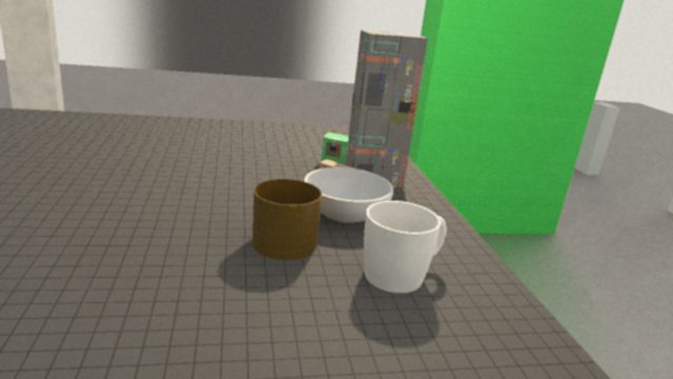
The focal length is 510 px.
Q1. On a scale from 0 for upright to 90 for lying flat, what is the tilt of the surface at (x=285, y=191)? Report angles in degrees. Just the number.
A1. 0

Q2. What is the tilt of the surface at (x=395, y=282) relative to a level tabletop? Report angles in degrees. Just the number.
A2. 79

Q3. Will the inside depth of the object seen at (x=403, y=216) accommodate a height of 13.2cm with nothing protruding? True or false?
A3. False.

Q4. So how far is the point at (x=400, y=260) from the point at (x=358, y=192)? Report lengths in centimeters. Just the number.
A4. 24.6

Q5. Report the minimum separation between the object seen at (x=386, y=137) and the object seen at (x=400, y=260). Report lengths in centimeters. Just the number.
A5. 22.5

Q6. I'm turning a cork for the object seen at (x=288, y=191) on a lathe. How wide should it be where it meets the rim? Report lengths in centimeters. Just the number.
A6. 7.9

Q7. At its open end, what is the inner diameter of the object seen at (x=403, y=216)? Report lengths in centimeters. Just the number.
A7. 7.8

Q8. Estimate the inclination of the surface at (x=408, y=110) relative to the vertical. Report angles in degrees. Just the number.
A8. 0

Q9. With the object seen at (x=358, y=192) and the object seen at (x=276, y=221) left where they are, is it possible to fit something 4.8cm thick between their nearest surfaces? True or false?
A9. False.

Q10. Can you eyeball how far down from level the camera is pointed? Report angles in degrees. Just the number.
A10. 22

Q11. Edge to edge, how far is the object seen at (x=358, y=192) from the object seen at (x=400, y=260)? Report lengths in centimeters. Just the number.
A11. 6.3

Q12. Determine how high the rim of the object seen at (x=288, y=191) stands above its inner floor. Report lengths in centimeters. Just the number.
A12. 6.9

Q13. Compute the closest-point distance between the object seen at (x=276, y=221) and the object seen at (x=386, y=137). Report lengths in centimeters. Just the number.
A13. 18.5

